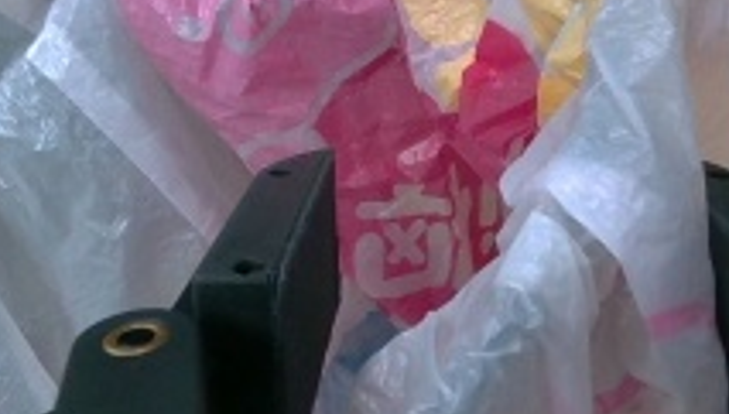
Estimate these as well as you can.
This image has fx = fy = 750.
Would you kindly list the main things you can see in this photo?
Crumpled plastic bags and black gripper parts.

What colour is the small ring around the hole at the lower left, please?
Gold or brass.

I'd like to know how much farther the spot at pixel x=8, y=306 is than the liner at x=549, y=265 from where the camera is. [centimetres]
Just about 11.7 cm.

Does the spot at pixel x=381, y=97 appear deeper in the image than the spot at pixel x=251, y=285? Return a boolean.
True

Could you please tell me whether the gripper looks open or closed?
It appears to be open.

